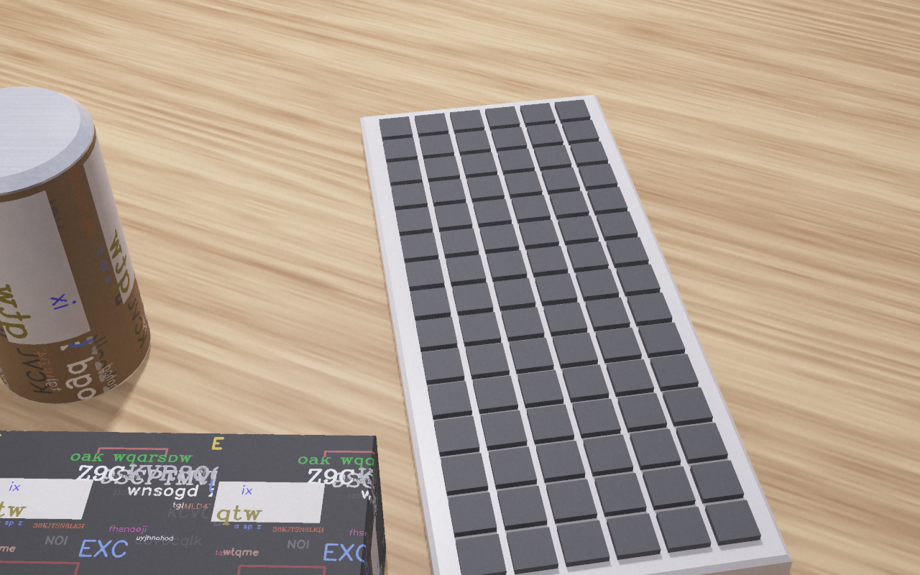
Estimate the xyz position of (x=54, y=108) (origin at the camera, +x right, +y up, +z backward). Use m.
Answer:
(-0.155, 0.068, -0.445)

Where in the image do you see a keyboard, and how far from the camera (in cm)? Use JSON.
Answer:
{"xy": [552, 356], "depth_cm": 49.8}

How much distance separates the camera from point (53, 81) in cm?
67.5

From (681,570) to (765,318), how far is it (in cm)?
15.4

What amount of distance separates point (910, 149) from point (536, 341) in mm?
260

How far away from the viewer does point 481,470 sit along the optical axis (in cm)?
45.0

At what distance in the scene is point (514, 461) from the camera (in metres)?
0.453

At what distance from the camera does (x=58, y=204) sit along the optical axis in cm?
42.9

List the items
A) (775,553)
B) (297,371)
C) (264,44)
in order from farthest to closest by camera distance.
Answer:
(264,44) → (297,371) → (775,553)

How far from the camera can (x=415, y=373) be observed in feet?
1.611

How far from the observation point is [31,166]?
1.375 feet

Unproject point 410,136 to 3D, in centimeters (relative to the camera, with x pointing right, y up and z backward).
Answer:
(-2.6, 7.9, -60.9)

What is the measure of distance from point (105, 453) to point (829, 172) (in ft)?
1.304

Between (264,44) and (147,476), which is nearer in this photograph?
(147,476)

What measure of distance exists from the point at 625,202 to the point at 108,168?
0.272 meters

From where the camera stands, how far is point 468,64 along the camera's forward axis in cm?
68.6

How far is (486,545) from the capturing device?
1.396ft

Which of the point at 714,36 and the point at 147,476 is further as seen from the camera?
the point at 714,36
